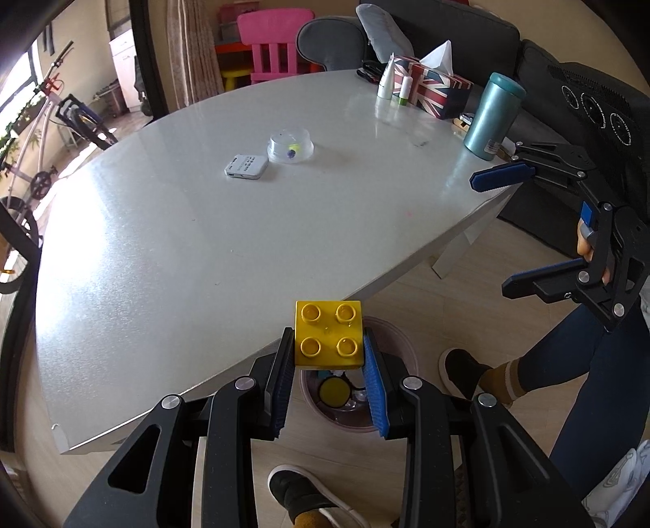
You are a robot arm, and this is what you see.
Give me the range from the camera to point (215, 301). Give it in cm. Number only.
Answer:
19
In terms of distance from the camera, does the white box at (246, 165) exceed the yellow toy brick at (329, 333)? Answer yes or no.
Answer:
yes
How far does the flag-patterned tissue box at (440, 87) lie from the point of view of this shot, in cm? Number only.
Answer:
35
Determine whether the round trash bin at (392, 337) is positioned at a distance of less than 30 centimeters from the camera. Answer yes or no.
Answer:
no
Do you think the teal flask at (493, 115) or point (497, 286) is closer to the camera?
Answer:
teal flask at (493, 115)
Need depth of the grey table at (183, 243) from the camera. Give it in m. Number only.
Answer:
0.22
